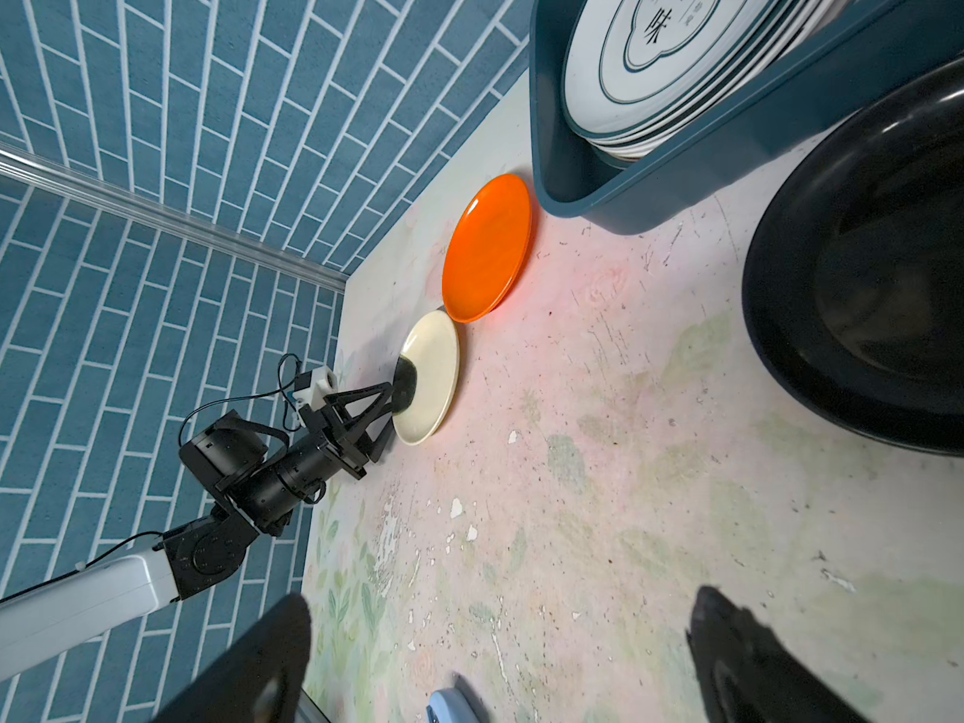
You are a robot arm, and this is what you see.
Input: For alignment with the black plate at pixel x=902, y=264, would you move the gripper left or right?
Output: Right, as far as I can tell.
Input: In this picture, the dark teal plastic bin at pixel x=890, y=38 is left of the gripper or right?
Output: The answer is right.
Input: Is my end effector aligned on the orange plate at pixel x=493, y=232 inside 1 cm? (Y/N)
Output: N
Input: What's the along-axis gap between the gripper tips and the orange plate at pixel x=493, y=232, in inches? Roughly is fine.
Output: 16 in ahead.
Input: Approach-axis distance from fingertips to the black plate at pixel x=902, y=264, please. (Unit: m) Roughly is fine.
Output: 0.11 m from the fingertips.
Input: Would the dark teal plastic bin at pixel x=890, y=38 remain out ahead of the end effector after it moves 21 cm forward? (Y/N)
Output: N
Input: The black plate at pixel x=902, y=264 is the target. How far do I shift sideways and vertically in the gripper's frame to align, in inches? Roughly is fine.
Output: It's 7 in right and 2 in up.
